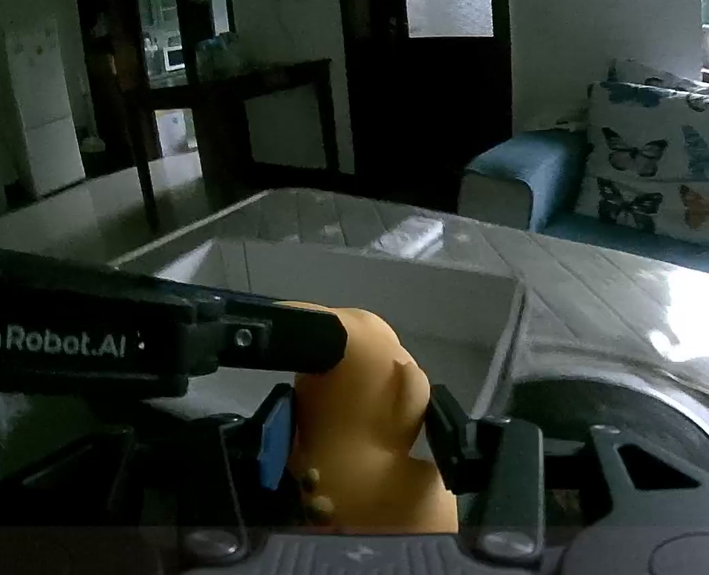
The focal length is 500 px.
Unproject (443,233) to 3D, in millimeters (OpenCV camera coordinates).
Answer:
(105, -64, 591)

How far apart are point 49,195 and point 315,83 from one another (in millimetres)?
2619

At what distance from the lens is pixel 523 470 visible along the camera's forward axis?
0.075 metres

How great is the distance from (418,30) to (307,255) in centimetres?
229.4

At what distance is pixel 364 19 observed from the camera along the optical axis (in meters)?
2.252

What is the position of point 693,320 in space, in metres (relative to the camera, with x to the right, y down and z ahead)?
(0.309, 0.033, 0.385)

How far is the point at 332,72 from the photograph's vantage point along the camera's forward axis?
2398mm

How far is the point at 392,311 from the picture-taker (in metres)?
0.398

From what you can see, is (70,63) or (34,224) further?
(70,63)

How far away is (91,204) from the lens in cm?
333.3

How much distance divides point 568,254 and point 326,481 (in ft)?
1.489

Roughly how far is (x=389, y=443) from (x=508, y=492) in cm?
8.8

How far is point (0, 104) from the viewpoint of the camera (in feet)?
10.922

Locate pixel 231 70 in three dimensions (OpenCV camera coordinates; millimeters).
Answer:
(-660, -1164, 2477)

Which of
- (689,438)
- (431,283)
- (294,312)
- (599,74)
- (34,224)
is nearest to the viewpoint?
(294,312)

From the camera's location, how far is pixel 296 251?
41.2 cm

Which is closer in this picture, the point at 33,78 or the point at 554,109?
the point at 554,109

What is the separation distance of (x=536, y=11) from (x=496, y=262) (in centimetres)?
163.4

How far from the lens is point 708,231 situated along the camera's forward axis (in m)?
1.168

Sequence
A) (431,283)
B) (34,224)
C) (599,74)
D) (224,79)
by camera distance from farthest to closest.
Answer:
(34,224) > (224,79) > (599,74) > (431,283)

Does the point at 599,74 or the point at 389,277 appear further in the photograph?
the point at 599,74

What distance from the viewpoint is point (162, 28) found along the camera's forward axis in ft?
12.848

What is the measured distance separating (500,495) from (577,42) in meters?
1.989
